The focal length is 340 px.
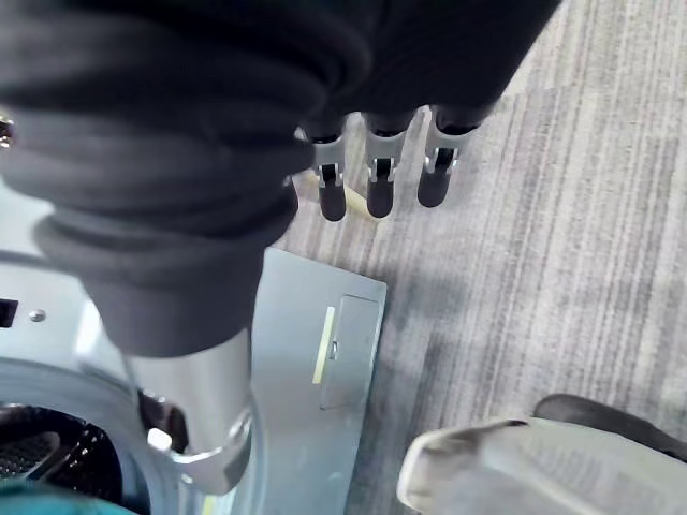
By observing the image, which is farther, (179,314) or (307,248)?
(307,248)

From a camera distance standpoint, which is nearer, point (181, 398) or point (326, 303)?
point (181, 398)

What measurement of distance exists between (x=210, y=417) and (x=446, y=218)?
1.683 feet

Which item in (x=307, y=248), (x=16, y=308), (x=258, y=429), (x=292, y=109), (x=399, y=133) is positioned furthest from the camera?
(x=307, y=248)

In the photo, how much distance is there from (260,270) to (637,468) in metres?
0.302

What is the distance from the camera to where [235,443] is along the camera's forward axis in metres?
0.084

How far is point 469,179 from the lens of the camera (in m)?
0.525

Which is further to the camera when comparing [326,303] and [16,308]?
[326,303]

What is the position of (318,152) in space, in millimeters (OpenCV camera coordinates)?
(-4, -53, 149)

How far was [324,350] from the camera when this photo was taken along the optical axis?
40.2 cm

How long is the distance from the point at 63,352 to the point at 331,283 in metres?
0.257

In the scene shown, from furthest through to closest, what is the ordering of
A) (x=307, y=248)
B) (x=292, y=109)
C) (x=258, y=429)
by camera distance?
1. (x=307, y=248)
2. (x=258, y=429)
3. (x=292, y=109)

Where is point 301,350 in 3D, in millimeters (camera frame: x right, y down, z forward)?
(-29, 83, 368)

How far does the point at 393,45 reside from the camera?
63 millimetres

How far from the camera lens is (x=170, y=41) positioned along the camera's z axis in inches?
1.57

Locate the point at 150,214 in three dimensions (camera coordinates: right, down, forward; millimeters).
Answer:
(-26, -9, 50)

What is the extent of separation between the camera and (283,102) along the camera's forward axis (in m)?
0.052

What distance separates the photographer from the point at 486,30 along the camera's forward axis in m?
0.063

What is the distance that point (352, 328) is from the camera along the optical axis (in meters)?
0.449

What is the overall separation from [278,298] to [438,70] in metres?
0.289

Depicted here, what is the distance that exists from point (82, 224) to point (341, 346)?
39.6cm

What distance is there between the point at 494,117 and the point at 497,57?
0.545 meters

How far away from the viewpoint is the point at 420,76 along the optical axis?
0.071 metres
